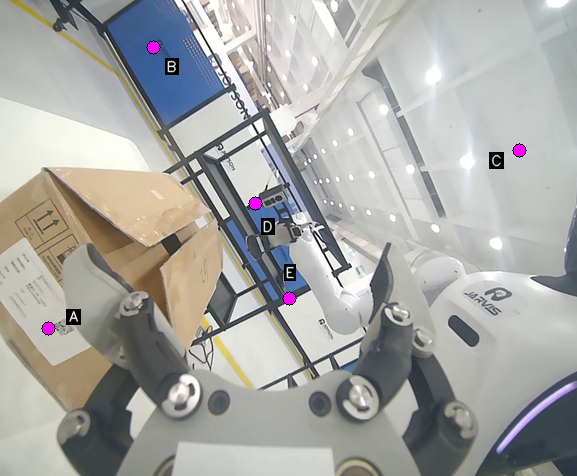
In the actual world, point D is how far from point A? 3.07 metres
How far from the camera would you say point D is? 3.23 metres
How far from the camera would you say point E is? 1.20 metres
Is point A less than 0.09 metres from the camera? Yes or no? No
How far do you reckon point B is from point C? 5.37 metres
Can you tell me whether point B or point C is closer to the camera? Point B
